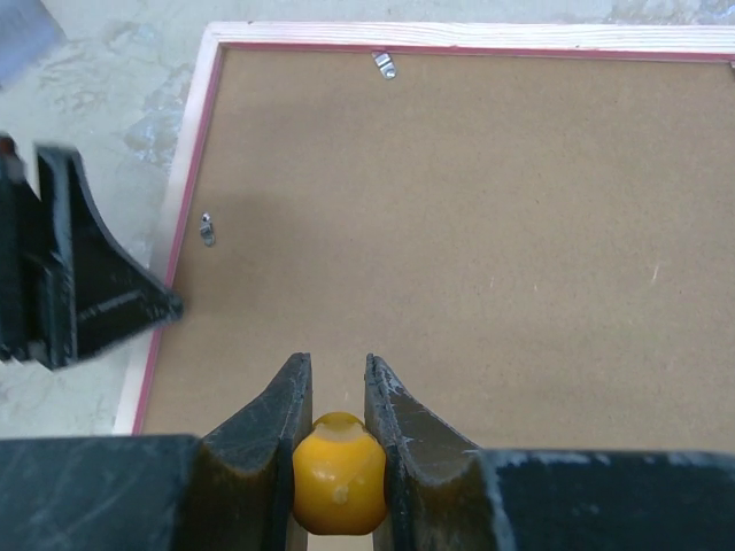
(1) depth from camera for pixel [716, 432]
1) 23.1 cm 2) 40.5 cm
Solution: 1
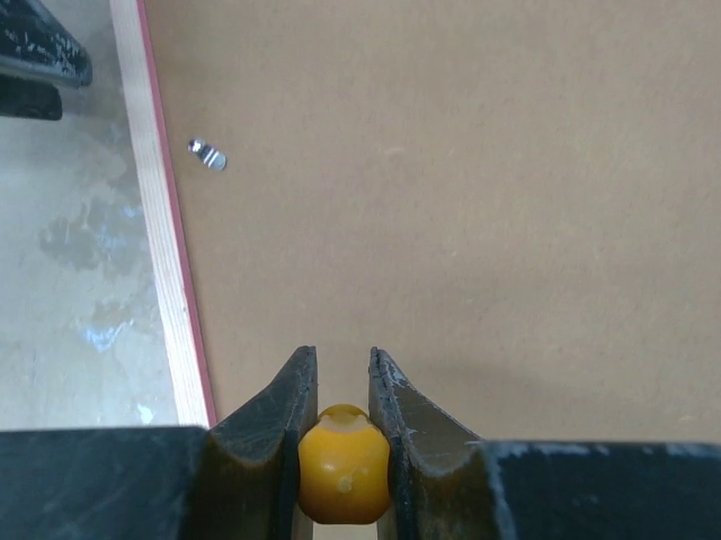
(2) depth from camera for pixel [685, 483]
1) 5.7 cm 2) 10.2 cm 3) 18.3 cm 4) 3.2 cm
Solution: 4
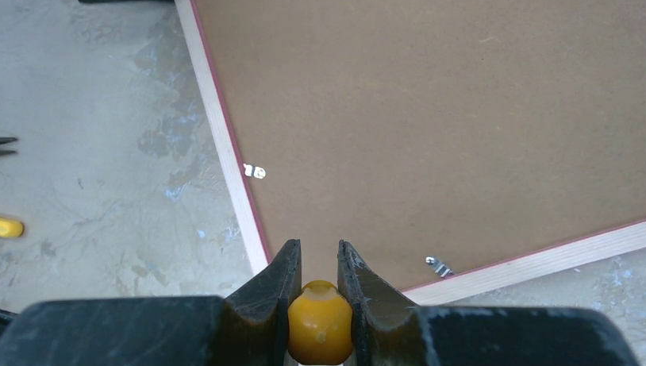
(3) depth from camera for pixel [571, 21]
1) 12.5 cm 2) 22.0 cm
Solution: 2
